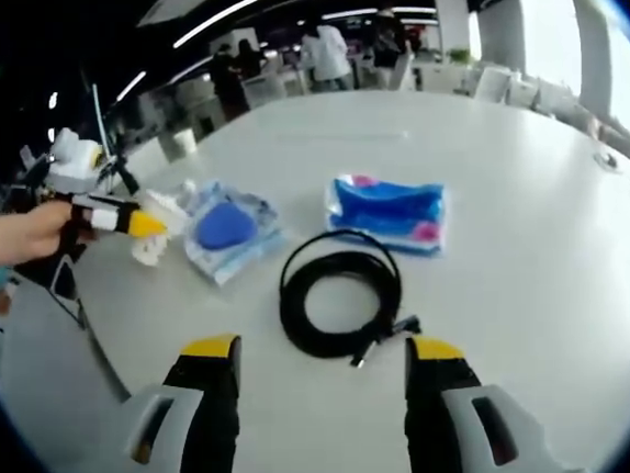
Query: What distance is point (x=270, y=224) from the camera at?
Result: 282 mm
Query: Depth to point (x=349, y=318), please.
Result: 186 mm
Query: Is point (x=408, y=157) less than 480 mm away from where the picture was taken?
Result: yes
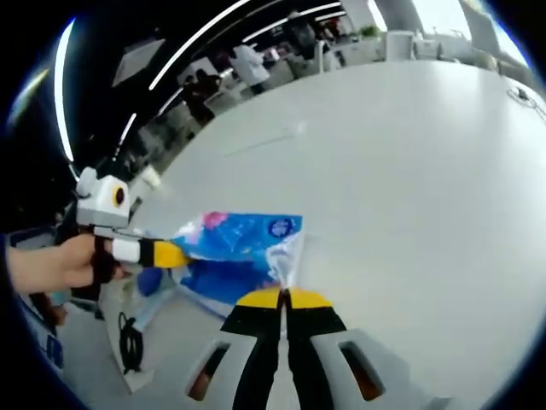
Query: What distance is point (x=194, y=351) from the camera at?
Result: 131 mm
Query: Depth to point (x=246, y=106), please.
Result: 759 mm
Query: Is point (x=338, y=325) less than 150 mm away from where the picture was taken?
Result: yes
